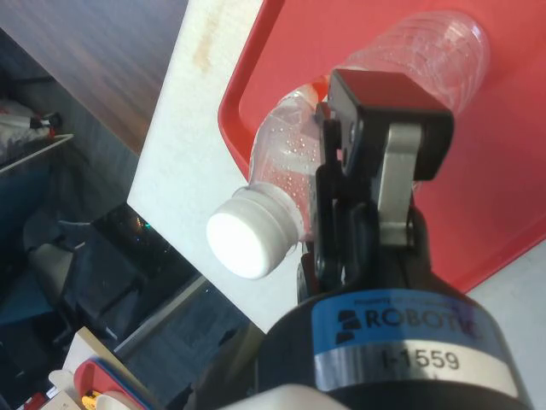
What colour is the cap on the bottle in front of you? White
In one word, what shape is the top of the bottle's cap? Round
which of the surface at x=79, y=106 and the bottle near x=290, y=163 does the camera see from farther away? The surface at x=79, y=106.
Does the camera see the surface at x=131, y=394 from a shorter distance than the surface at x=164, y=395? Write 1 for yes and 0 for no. 1
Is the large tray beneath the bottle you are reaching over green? No, the large tray beneath the bottle is red.
